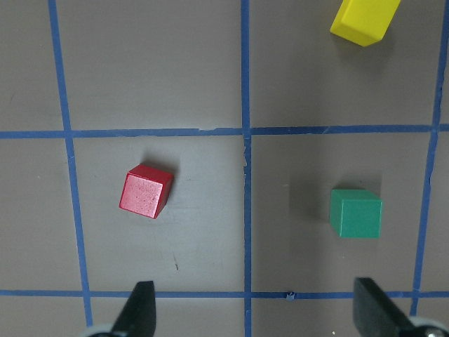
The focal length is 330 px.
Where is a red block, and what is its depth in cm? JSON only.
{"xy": [147, 186], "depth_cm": 39.7}
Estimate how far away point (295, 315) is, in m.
0.48
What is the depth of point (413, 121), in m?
0.42
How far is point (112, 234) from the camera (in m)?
0.46
